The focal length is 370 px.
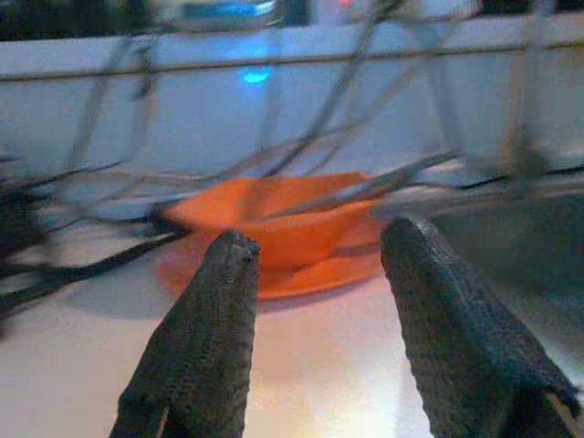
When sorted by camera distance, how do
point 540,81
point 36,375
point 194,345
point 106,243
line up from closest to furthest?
point 194,345 → point 36,375 → point 106,243 → point 540,81

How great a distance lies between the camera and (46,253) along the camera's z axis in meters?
0.42

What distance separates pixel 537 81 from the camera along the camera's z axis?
0.49 m

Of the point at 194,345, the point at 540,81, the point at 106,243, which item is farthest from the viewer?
the point at 540,81

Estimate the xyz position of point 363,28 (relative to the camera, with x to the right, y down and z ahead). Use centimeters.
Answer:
(8.5, -24.1, 46.1)

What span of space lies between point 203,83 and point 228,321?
1.477 ft

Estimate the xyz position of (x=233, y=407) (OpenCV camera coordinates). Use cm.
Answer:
(-1.2, 3.5, 6.9)

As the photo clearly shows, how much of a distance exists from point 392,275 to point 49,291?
32.3 centimetres

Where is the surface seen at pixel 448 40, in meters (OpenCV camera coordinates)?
(0.199, -0.234, 0.479)

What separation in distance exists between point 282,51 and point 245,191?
0.19 metres

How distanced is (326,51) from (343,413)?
1.386 feet

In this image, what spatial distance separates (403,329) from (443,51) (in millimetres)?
500

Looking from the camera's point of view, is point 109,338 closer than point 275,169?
Yes

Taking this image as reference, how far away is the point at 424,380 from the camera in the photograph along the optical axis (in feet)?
0.25

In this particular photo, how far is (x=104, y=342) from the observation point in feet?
0.79

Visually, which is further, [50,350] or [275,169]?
[275,169]

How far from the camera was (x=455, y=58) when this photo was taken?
49.9 cm

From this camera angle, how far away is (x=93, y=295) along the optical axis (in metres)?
0.31

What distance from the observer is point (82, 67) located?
1.416 feet

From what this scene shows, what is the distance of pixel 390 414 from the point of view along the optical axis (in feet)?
0.54

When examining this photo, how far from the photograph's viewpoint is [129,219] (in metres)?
0.48

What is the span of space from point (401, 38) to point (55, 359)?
49.4 centimetres

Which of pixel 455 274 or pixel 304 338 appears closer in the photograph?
pixel 455 274
